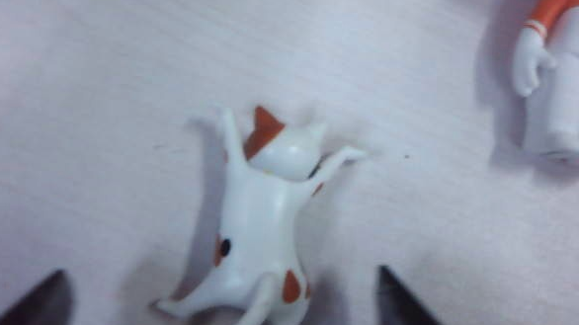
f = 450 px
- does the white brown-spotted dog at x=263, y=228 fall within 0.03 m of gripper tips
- yes
